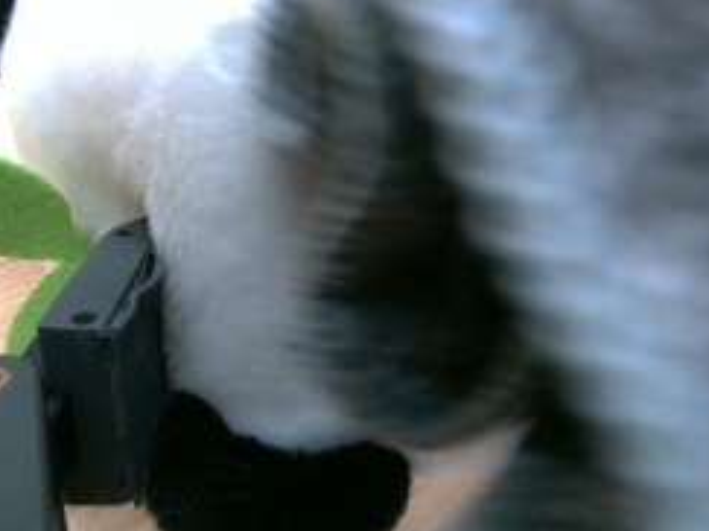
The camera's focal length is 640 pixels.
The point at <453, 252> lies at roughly 6.9 cm from the camera.
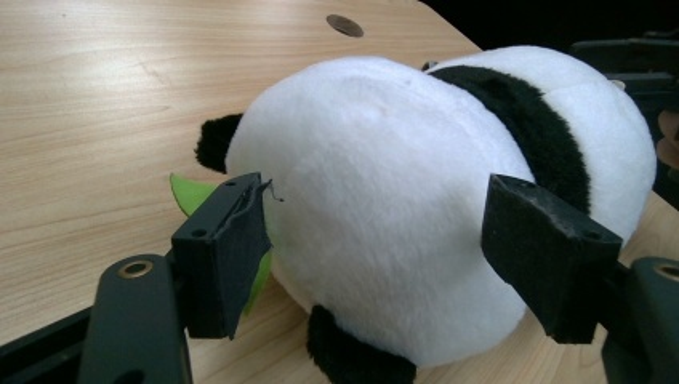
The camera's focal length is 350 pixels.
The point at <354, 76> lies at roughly 13.1 cm from the camera.
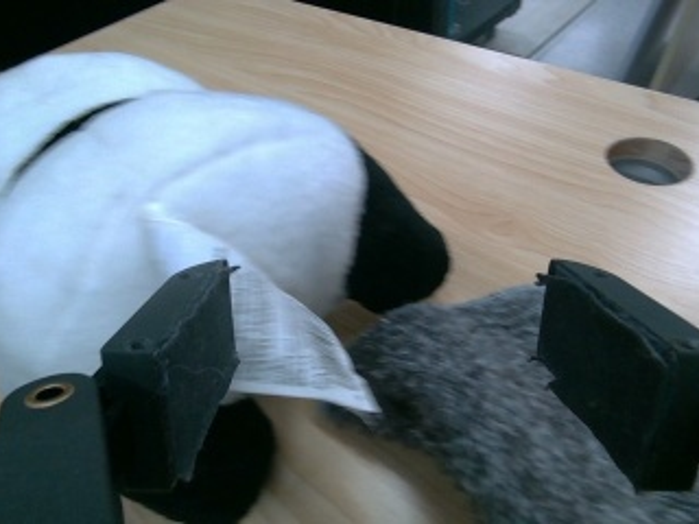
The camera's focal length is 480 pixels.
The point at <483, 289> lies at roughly 24.4 cm from the camera.
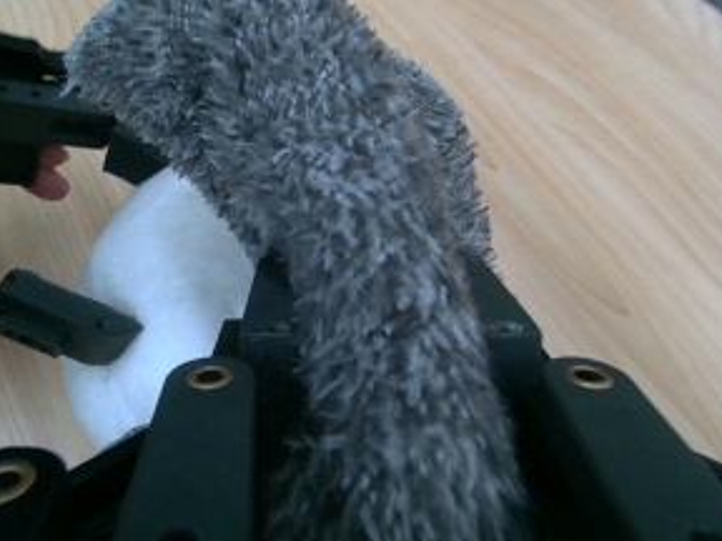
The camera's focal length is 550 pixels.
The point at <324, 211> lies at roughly 8.0 cm from the camera.
